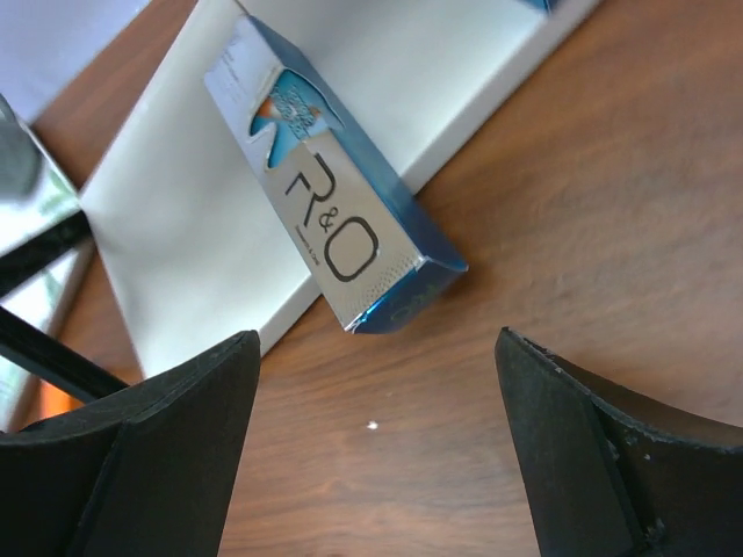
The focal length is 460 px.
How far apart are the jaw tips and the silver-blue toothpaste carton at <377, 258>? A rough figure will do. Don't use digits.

two inches

